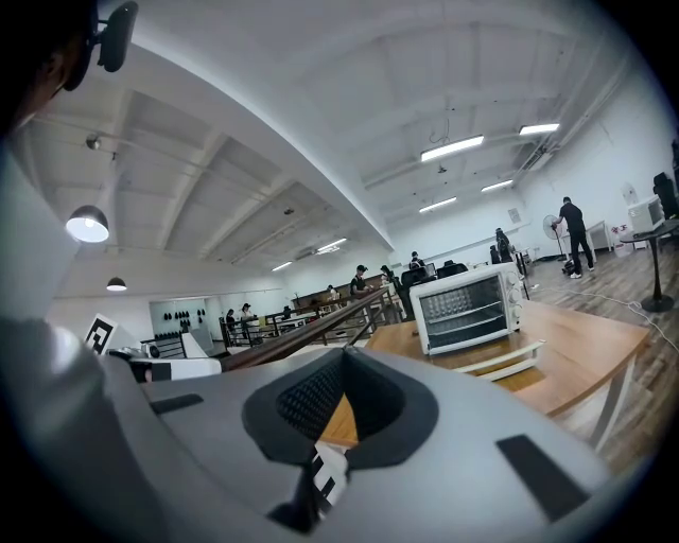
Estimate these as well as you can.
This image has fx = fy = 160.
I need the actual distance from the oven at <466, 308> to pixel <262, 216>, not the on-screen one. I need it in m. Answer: approx 4.374 meters
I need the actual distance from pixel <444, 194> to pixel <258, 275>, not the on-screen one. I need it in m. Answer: approx 7.308 meters
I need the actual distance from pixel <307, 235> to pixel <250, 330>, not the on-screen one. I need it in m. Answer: approx 3.556 meters
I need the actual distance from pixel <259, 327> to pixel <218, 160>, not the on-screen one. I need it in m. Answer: approx 4.048 meters
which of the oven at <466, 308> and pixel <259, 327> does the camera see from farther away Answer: I think pixel <259, 327>.
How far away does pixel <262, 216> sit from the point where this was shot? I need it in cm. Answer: Close to 375.6 centimeters.
